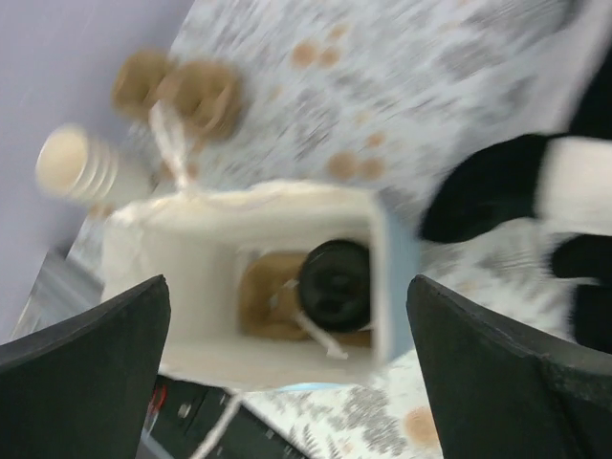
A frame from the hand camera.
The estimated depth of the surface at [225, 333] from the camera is 47.1 cm.
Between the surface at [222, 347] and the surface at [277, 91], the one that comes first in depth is the surface at [222, 347].
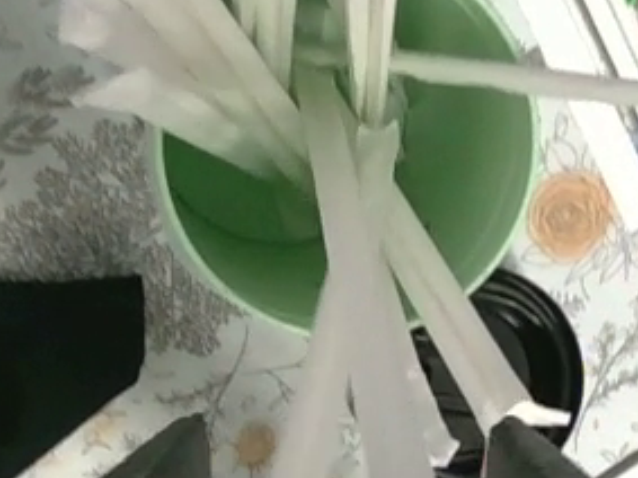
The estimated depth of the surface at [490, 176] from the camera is 29.0 cm.
